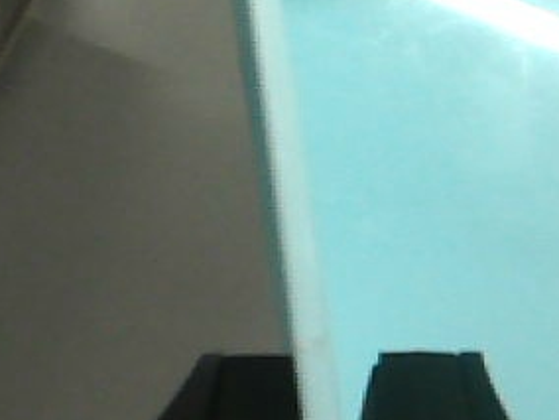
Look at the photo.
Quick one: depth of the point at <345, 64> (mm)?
Roughly 226 mm.
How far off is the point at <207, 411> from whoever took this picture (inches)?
It's 3.9 in away.
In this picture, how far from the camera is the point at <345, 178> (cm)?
The camera is 22.4 cm from the point at <345, 178>.
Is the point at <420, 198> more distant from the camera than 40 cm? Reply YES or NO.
NO
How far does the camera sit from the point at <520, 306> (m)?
Looks like 0.206 m.
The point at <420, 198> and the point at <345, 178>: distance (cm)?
Looks like 1.8 cm.
